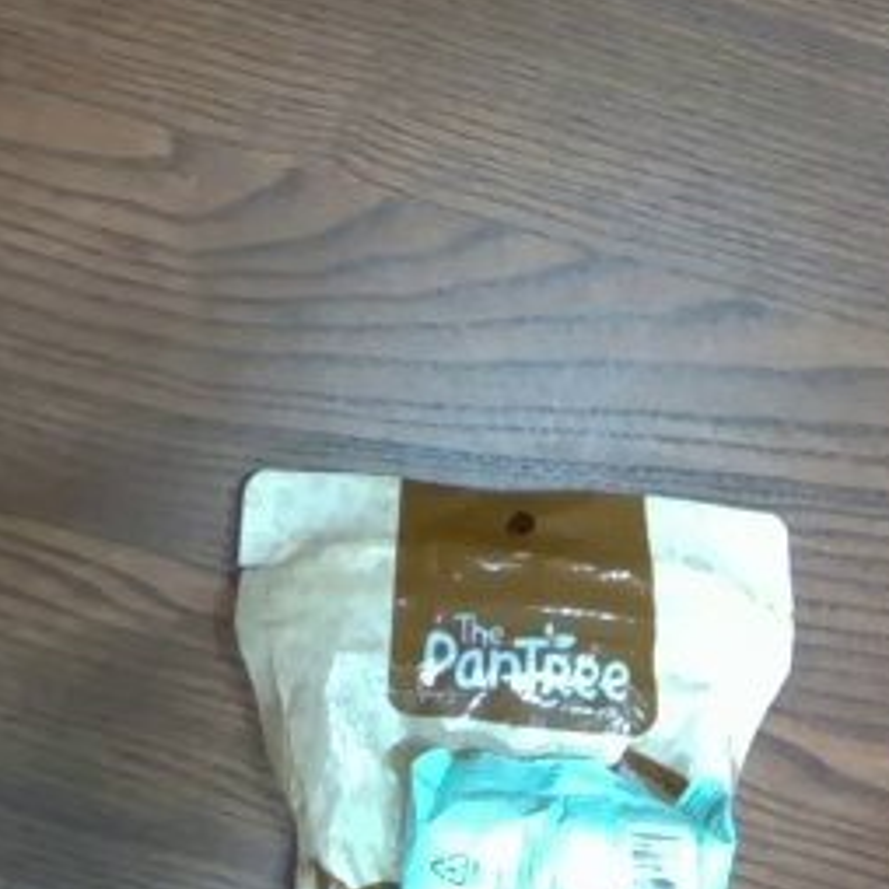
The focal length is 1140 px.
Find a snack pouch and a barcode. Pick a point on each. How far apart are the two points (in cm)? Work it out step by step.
Snack pouch: pixel (516, 649), depth: about 29.6 cm
Barcode: pixel (656, 845), depth: about 27.1 cm
Difference across the image: about 5.1 cm
Depth difference = 29.6 - 27.1 = 2.5 cm
Total distance = sqrt(difference across the image^2 + depth difference^2) = sqrt(5.1^2 + 2.5^2) = 5.7 cm
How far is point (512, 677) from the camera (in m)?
0.294
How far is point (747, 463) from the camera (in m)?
0.343
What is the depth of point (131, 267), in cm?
33.9
